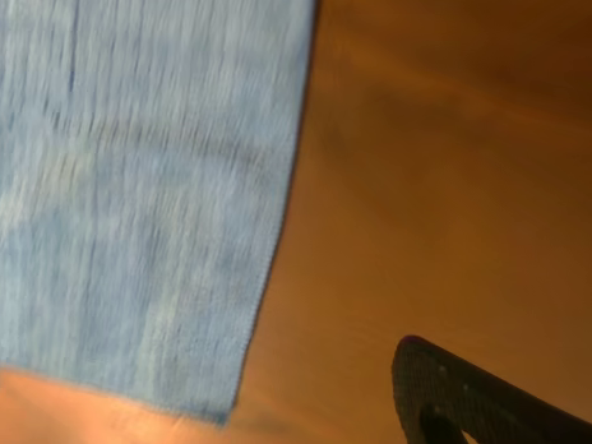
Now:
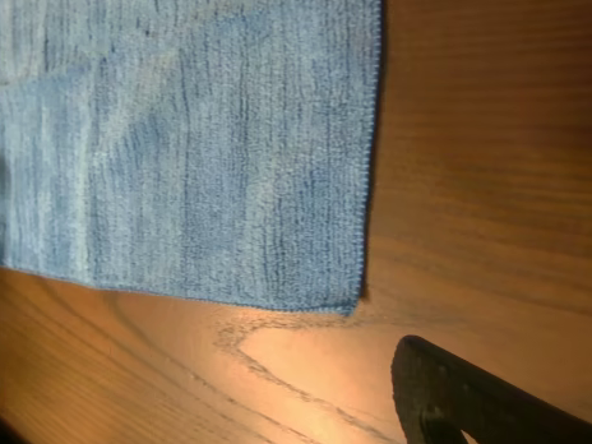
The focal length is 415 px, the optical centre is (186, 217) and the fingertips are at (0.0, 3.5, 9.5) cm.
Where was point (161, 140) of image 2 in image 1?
[63, 241]
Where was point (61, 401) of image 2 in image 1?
out of view
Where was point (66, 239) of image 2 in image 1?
out of view
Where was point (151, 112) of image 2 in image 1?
[55, 209]
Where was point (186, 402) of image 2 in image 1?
out of view
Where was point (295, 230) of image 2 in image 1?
[188, 350]
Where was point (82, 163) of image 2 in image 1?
out of view
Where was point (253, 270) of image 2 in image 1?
[147, 375]
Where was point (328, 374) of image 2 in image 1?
out of view
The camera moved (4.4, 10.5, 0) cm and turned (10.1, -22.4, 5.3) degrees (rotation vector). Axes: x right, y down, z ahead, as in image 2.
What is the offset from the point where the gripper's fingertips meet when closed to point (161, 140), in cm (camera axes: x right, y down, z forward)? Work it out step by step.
Match in image 1: (63, 241)
Lens distortion: small
Without the rotation = (63, 241) rotated by (-10.1, 22.4, -5.3) degrees = (234, 318)
Parallax in y = 318 − 140 = 178 px
Pixels from centre = 318 − 217 = 101 px
Depth = (focal length × move down − pixels from centre × move ahead) / parallax = (415 × 10.5 − 101 × 0) / 178 = (4357.5 − 0) / 178 = 4357.5 / 178 = 24.5 cm
Right of the camera = (x − centre x) × depth / focal length = (161 − 186) × 24.5 / 415 = -1.5 cm
Down from the camera = (y − centre y) × depth / focal length = (140 − 217) × 24.5 / 415 = -4.5 cm
Offset = (right, down, depth) − fingertips = (-1.5, -4.5, 24.5) − (0.0, 3.5, 9.5) = (-1.5, -8.0, 15.0) cm
Between the fingers? no
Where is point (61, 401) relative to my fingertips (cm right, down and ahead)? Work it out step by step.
Match in image 1: out of view, so can't triangulate
Estimated depth ≈ 31.7 cm
Right of the camera = (x − centre x) × depth / focal length = (61 − 186) × 31.7 / 415 = -9.5 cm
Down from the camera = (y − centre y) × depth / focal length = (401 − 217) × 31.7 / 415 = 14.1 cm
Offset = (right, down, depth) − fingertips = (-9.5, 14.1, 31.7) − (0.0, 3.5, 9.5) = (-9.5, 10.6, 22.2) cm
Between the fingers? no
